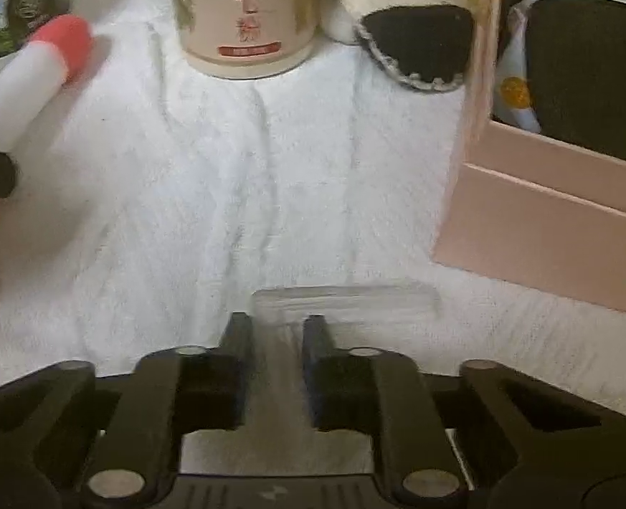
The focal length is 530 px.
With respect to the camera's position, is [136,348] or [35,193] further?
[35,193]

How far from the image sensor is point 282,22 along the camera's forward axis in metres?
0.229

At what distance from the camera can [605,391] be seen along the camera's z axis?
0.162m

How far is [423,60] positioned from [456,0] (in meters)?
0.038

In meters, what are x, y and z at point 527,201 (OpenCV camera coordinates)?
(0.066, -0.015, 0.154)

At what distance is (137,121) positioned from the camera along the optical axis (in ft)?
0.756

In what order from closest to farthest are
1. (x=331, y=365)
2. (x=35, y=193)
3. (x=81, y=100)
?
(x=331, y=365)
(x=35, y=193)
(x=81, y=100)

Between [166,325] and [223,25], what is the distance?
5.37 inches

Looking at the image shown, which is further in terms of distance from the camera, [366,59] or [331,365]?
[366,59]

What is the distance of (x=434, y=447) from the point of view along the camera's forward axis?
0.068m

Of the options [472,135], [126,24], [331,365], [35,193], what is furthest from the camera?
[126,24]

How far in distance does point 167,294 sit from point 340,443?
7.8 cm

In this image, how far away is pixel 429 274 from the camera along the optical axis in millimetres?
190

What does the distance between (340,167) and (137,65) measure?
12.5cm

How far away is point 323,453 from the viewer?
152mm

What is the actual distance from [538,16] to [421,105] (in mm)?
71

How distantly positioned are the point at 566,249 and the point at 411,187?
0.071 metres

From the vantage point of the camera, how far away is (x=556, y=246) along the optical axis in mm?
165

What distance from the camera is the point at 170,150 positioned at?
0.220 meters

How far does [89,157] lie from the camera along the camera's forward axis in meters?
0.217

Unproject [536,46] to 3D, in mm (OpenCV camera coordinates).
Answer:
(93, -82, 192)

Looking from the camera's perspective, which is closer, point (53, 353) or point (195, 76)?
point (53, 353)

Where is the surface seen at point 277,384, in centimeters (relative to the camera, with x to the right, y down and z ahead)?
(-1.1, 4.1, 16.4)
